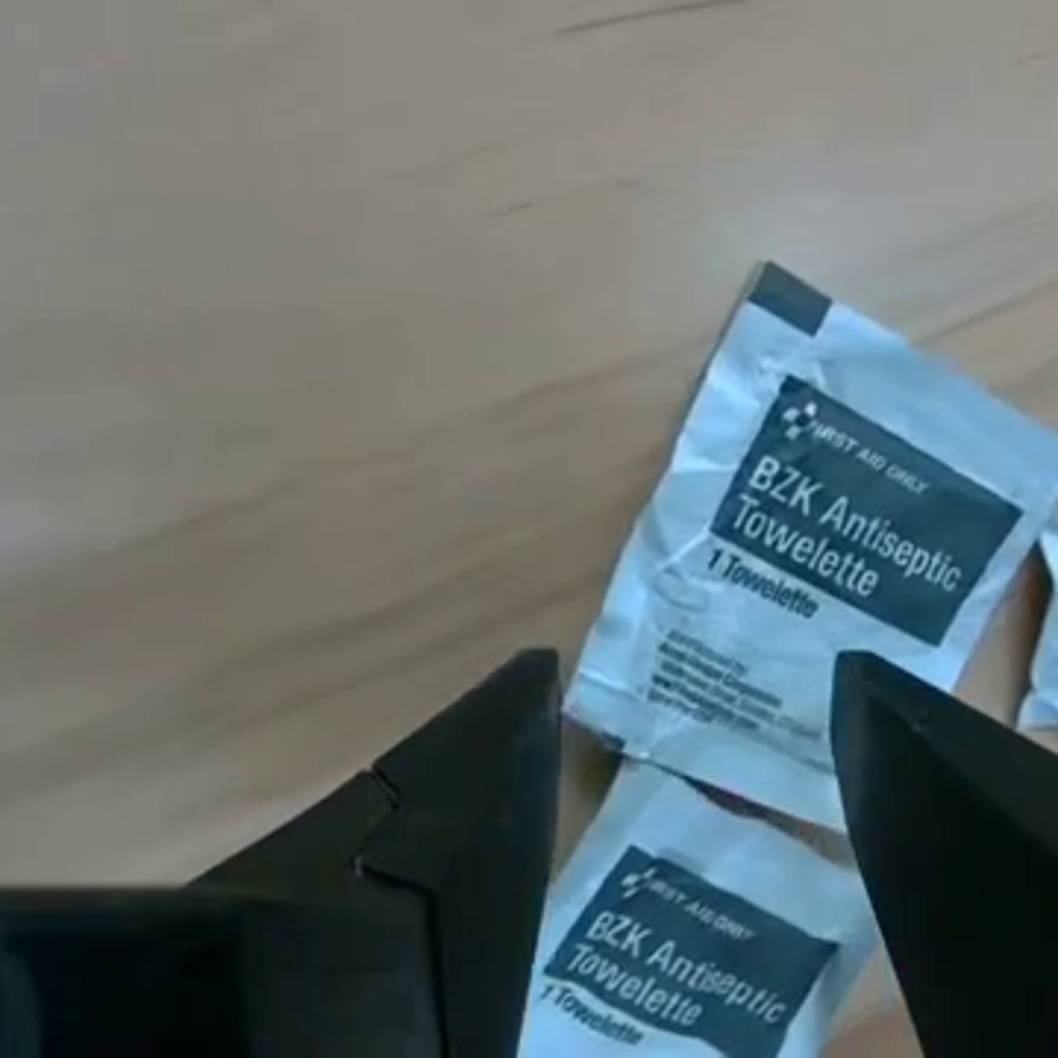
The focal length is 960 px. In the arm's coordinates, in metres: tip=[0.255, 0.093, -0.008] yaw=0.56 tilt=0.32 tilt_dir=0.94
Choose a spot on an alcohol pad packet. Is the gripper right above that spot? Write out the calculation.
Alcohol pad packet: pixel (709, 930)
Spot straight below the gripper: (696, 705)
Offset right in the picture: about 0.001 m
Offset up in the picture: about -0.028 m
Picture right, in the arm's axes = (cos(yaw), sin(yaw)) = (cos(0.56), sin(0.56)) = (0.847, 0.531)
Picture up, in the arm's axes = (-sin(yaw), cos(yaw)) = (-0.531, 0.847)
Move = offset right * picture right + offset up * picture up = 0.001 * (0.847, 0.531) + (-0.028) * (-0.531, 0.847) = (0.016, -0.023) m
New position = tip + move = (0.255, 0.093) + (0.016, -0.023) = (0.271, 0.070) m
Length of the move = sqrt(0.016^2 + (-0.023)^2) = 0.028 m
Lined up (within 0.02 m)? 0.028 >= 0.02, so no
